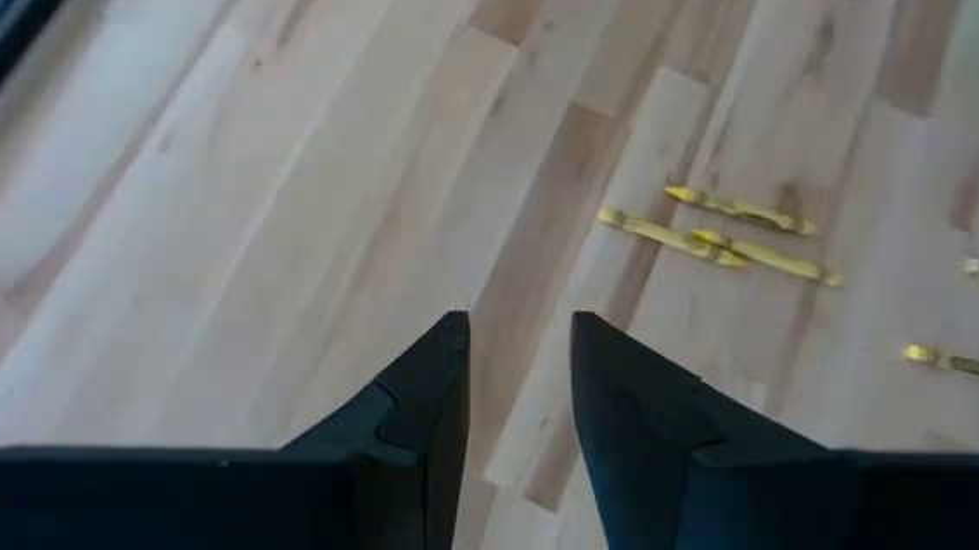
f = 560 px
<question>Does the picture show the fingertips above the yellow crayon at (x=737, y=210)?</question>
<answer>no</answer>
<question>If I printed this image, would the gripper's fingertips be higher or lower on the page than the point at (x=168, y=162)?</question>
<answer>lower</answer>
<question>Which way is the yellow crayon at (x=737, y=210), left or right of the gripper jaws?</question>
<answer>right</answer>
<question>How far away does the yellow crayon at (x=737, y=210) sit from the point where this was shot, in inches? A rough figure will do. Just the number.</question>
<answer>14</answer>
